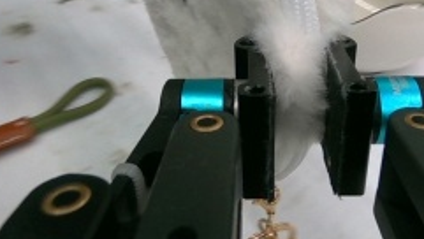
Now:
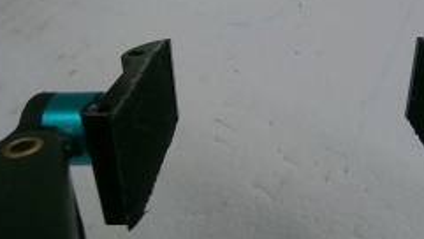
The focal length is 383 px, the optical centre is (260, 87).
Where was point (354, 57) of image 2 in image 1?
out of view
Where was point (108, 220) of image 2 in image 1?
on the gripper
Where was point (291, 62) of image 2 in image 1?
out of view
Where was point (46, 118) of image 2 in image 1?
on the gripper
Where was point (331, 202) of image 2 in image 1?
out of view
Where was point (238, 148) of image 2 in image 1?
out of view
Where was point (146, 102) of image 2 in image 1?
on the gripper
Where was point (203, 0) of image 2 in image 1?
out of view
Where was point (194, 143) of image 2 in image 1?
out of view
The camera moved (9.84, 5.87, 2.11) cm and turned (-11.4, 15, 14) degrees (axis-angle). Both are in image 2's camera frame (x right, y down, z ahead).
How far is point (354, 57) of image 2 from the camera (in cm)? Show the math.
In image 1: out of view, so can't triangulate
Depth ≈ 21.8 cm
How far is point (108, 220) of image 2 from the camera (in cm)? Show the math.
In image 1: it moves with the camera, so can't triangulate
Depth ≈ 8.1 cm
